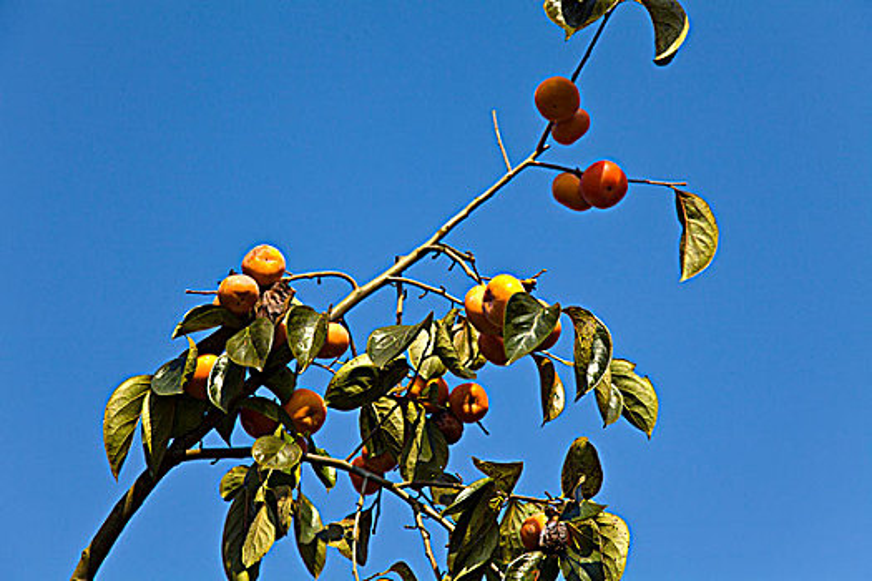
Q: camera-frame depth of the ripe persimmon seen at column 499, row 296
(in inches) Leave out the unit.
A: 61.9
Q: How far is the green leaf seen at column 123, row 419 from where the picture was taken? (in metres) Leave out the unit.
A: 1.593
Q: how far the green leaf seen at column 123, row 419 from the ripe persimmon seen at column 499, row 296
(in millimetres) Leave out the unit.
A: 460
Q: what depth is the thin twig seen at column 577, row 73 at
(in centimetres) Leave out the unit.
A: 170.8
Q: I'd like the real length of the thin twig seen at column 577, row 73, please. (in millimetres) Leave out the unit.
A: 198
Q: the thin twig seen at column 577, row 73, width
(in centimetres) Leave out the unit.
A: 0.9
